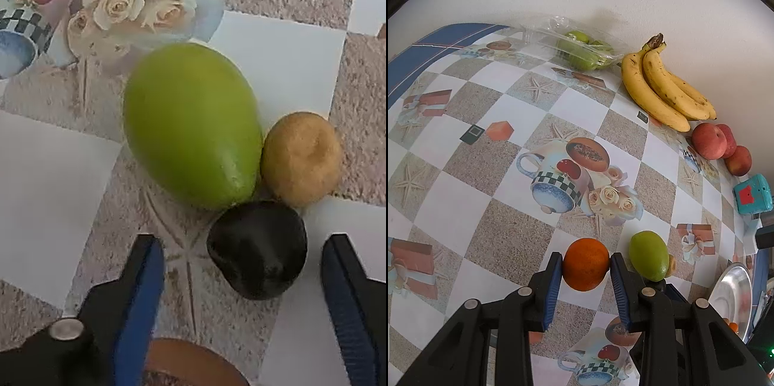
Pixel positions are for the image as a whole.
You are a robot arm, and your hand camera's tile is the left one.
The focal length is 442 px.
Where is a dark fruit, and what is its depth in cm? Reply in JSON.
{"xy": [257, 249], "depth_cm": 11.0}
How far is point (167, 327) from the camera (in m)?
0.124
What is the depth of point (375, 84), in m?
0.145
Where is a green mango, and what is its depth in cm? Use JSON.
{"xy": [192, 123], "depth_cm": 11.4}
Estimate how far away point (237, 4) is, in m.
0.167
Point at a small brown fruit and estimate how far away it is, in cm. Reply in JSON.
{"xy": [302, 157], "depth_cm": 11.8}
